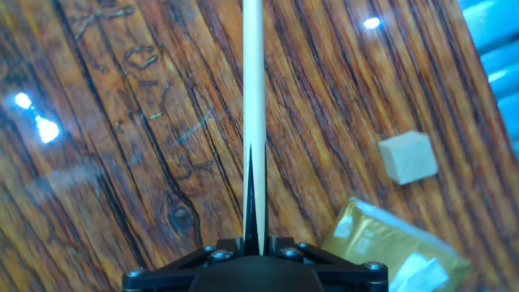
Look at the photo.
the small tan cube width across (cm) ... 4.0
